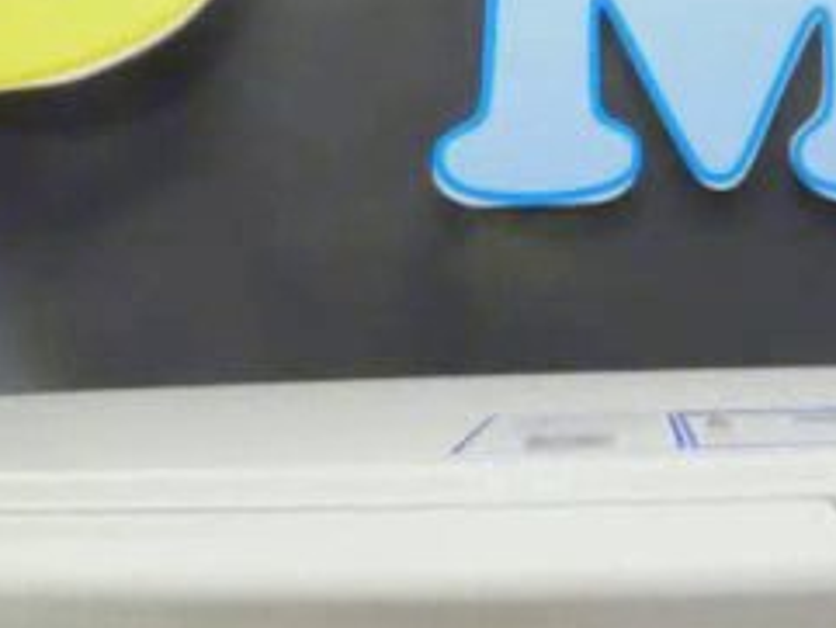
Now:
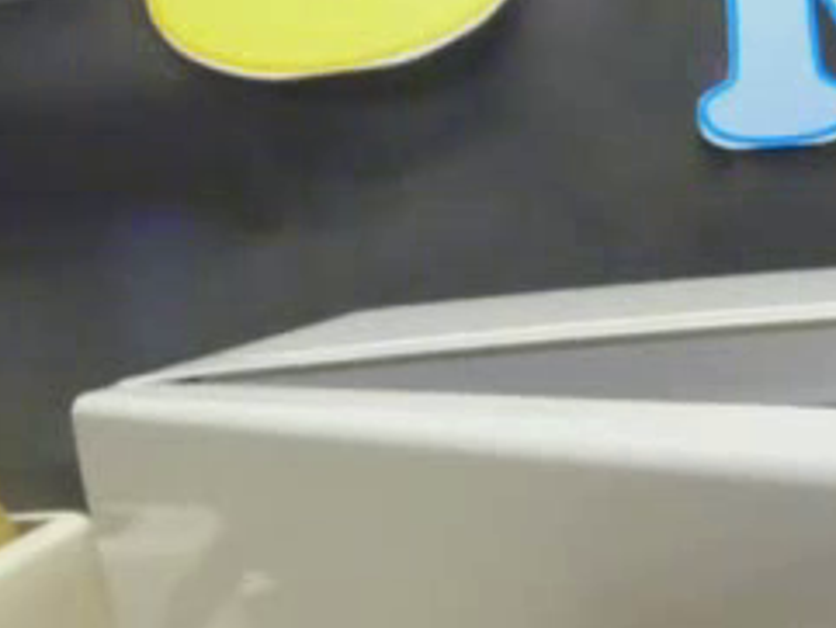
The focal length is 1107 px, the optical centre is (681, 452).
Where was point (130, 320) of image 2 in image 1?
out of view
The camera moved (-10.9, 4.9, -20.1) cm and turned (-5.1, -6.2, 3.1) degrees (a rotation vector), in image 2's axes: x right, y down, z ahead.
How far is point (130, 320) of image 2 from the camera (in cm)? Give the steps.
Same point in image 1: out of view, so can't triangulate
Depth by eye: about 76.6 cm
